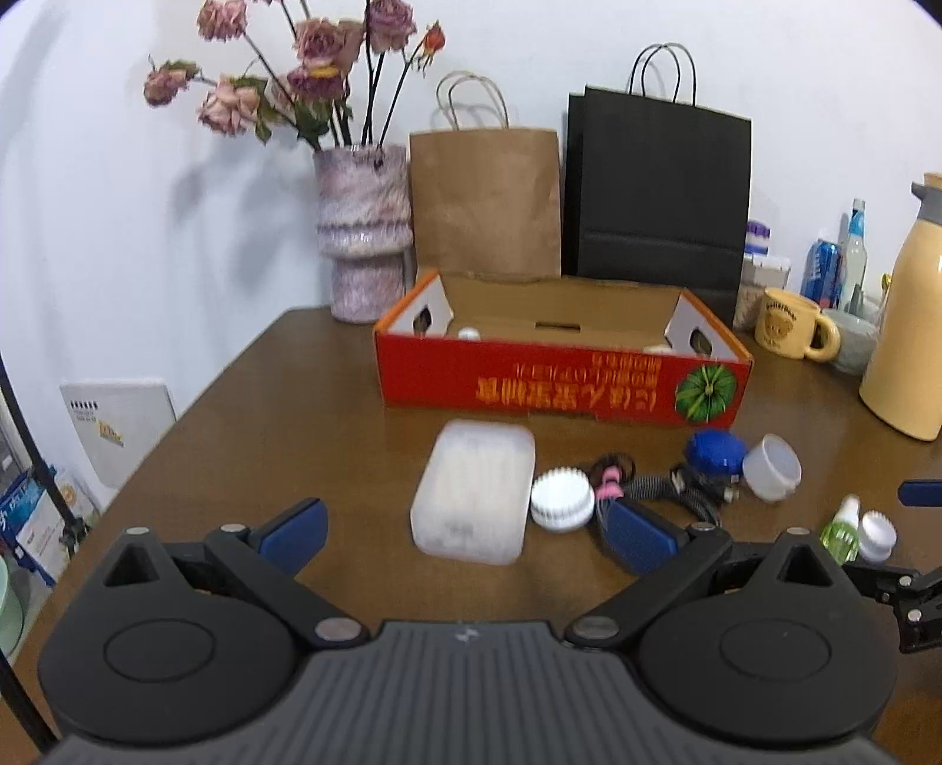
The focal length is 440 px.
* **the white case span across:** 6.4 cm
